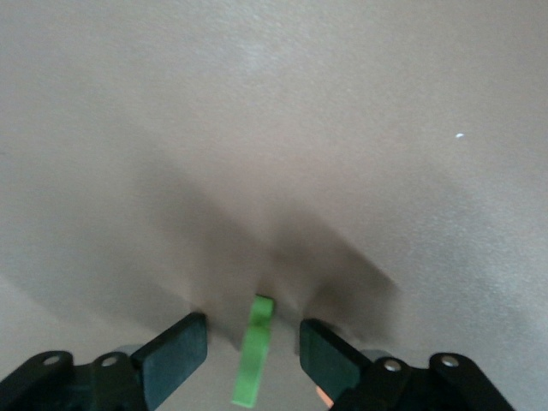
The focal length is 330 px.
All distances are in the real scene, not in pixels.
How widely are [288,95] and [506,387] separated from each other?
0.151 meters

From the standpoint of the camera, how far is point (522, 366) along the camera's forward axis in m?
0.137

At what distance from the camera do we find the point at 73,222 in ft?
0.462

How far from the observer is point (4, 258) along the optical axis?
14.8 cm

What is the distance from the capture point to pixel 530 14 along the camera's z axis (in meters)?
0.109

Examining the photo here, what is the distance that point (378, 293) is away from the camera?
0.444 ft

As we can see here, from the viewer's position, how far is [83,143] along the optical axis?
132 mm

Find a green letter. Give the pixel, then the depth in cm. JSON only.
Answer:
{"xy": [255, 354], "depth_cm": 13.1}

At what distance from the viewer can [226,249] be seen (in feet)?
0.450

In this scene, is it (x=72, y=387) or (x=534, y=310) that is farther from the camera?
(x=534, y=310)

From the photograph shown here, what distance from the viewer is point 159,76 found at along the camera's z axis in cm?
12.4

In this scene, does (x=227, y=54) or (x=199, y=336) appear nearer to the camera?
(x=227, y=54)

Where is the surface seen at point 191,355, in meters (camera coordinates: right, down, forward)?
(-0.035, 0.059, 0.134)

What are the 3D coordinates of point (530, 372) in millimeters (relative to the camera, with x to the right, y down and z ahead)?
(105, 68, 137)

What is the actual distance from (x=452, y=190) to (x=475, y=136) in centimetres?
2.1

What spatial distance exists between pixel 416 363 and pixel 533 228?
0.235 feet

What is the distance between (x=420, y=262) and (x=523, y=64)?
0.254 feet

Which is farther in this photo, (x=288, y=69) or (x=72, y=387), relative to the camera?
(x=288, y=69)
